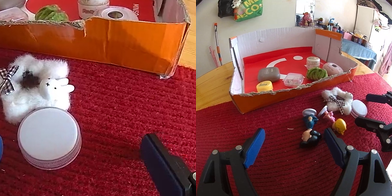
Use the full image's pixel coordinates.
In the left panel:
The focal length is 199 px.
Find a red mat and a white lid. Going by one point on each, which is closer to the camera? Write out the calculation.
Red mat: pixel (168, 101), depth ≈ 13.8 cm
White lid: pixel (50, 137), depth ≈ 10.7 cm
Comparison: 10.7 < 13.8
Closer: white lid
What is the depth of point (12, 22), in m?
0.131
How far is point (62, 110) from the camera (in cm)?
11.6
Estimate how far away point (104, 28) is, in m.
0.123
